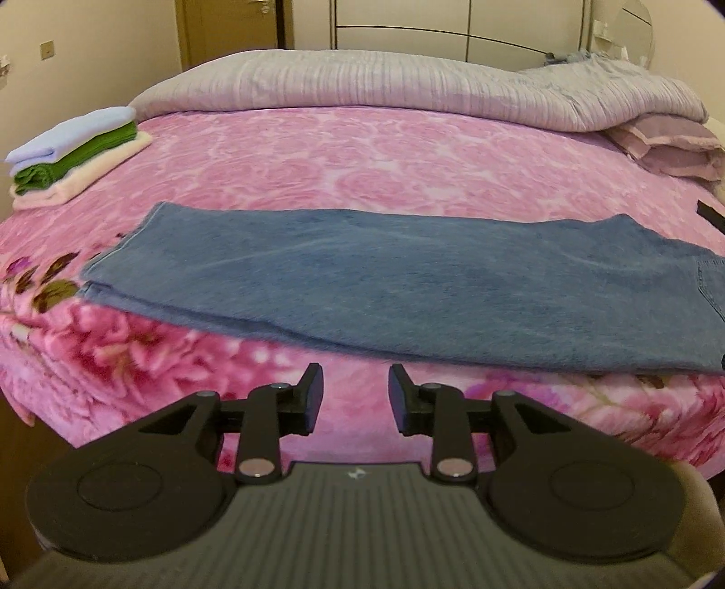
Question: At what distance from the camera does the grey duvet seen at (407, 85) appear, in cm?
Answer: Estimated at 72.6 cm.

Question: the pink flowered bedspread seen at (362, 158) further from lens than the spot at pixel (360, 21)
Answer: No

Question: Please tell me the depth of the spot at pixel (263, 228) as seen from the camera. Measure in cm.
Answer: 33.7 cm from the camera.

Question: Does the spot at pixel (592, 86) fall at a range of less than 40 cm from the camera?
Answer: No

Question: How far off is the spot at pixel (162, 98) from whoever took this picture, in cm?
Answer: It's 75.2 cm away.

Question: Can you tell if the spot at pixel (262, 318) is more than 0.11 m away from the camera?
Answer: Yes

